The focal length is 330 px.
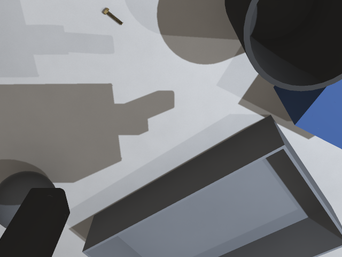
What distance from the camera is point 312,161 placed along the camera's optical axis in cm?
31.0

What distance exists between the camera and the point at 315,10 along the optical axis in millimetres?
226

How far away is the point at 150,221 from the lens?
356mm

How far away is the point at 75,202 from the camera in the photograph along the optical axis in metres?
0.350

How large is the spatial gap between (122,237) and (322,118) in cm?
25.6

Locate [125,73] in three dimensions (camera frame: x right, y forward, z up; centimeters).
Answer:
(-3.8, 27.2, 4.6)

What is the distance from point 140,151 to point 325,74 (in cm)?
18.5

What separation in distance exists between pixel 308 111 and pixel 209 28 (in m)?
0.097

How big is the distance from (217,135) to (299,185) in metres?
0.102

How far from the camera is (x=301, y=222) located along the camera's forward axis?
0.344 m

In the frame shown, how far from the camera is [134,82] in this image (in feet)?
0.905

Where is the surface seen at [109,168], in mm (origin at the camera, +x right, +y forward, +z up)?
(-61, 325, -40)

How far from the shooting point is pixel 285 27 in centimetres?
24.3

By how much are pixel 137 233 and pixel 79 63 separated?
0.201 meters

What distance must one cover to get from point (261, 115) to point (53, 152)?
0.654 ft

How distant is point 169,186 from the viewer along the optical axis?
30.5 centimetres

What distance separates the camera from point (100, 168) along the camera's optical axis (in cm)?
32.5

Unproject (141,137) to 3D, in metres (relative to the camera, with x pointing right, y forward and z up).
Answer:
(-0.028, 0.304, -0.009)
